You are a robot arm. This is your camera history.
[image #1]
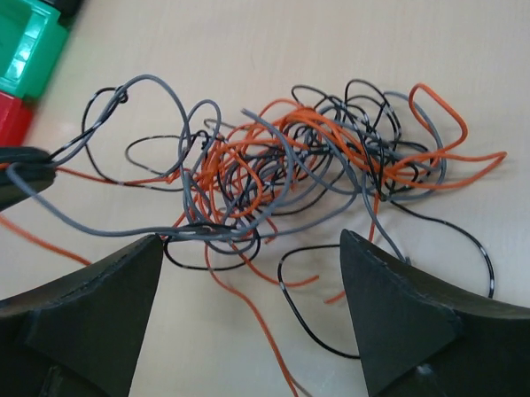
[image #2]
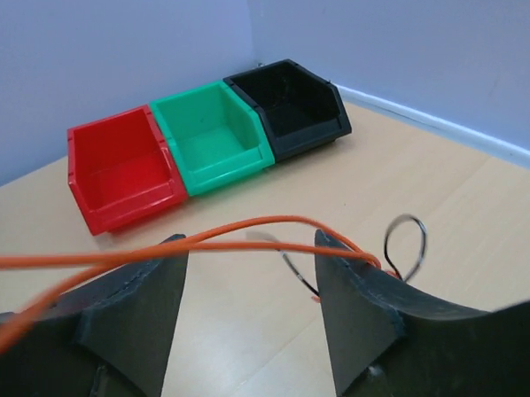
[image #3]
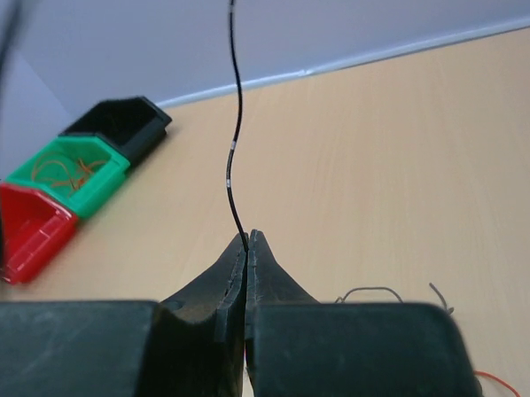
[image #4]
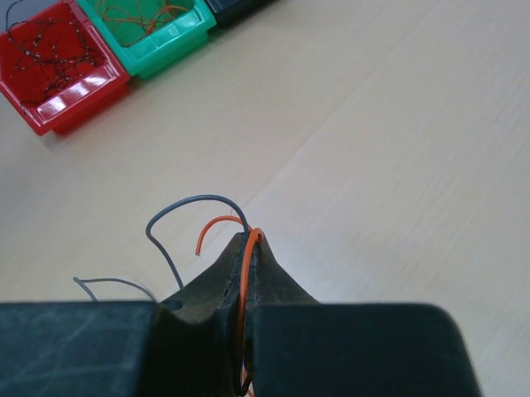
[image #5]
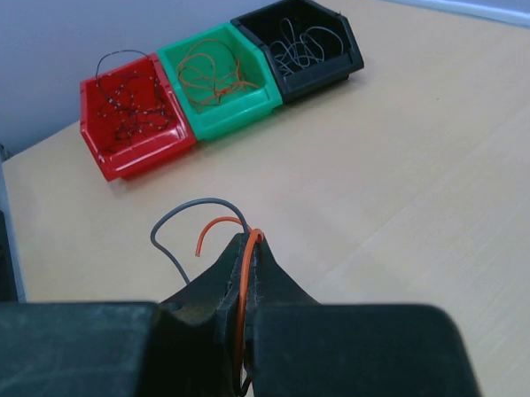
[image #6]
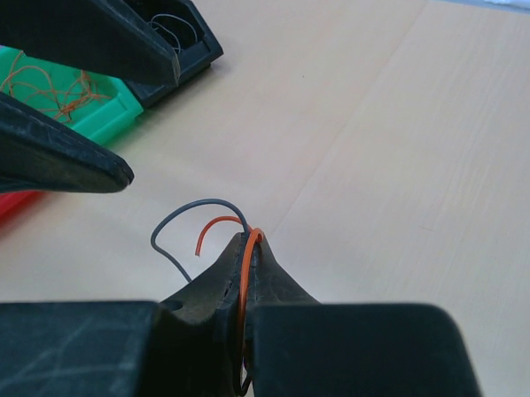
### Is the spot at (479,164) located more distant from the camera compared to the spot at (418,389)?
yes

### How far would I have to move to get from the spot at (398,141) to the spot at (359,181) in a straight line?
6.1 cm

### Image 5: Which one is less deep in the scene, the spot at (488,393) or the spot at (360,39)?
the spot at (488,393)

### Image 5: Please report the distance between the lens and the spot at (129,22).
61.8 cm

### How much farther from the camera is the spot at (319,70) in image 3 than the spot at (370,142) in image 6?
30.2 cm

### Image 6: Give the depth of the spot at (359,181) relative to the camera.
32.3 cm

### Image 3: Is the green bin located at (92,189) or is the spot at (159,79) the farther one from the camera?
the spot at (159,79)

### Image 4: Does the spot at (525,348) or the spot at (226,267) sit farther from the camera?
the spot at (525,348)

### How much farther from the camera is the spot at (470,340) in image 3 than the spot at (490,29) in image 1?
7.9 cm

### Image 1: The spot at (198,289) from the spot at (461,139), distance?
17.5 cm

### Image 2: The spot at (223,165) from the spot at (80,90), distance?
35.6 cm

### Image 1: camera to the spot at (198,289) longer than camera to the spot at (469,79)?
yes

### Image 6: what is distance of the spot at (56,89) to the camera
44.1 cm

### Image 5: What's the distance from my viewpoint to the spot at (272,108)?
47.2 cm

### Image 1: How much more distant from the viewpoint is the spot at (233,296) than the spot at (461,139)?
4.8 cm

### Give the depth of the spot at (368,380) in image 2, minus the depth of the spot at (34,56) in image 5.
-48.9 cm

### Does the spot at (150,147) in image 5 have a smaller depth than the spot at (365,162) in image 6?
no

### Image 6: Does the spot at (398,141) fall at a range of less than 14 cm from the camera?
no

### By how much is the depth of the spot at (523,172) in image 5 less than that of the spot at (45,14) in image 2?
20.6 cm

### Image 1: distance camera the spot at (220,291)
21.9 cm

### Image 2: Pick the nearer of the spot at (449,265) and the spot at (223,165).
the spot at (449,265)

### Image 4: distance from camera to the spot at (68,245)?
31.0 cm

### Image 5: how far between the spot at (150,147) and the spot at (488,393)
39.6 cm

